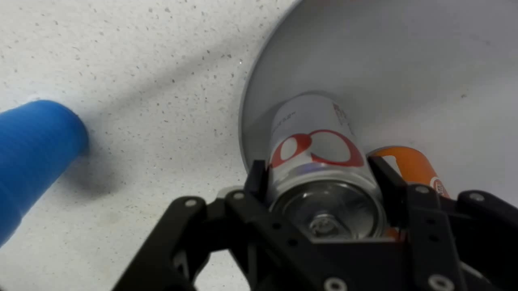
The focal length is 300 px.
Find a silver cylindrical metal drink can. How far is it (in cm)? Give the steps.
Position in the image: (324, 193)
Endpoints: (269, 173), (366, 162)
Size in the image = √((366 − 269)² + (173 − 162)²) = 98 px
True size ≈ 4.8 cm
Distance = focal length × true size ÷ size in the image = 300 × 4.8 ÷ 98 = 14.7 cm
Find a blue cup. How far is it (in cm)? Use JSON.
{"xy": [43, 136], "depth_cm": 22.4}
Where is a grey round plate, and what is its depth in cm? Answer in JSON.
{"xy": [414, 57], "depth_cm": 20.1}
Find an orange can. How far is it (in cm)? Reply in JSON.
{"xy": [405, 159], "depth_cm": 21.8}
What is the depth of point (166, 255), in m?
0.087
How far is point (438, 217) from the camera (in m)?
0.094
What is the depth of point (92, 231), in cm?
34.1
